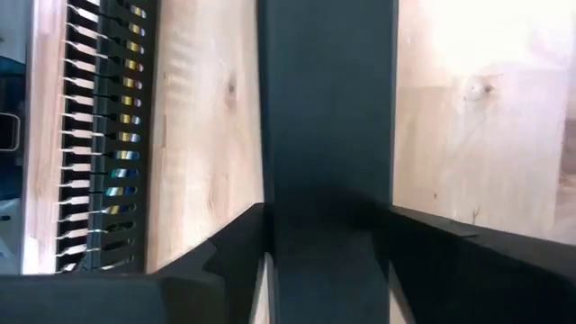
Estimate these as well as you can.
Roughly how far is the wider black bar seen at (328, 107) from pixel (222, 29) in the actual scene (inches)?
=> 6.2 in
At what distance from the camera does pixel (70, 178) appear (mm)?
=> 237 mm
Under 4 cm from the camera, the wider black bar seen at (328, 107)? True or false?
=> False
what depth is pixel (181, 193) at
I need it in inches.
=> 9.1 in
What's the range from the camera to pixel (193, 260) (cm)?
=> 6.3 cm
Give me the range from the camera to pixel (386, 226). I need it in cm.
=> 9.0 cm
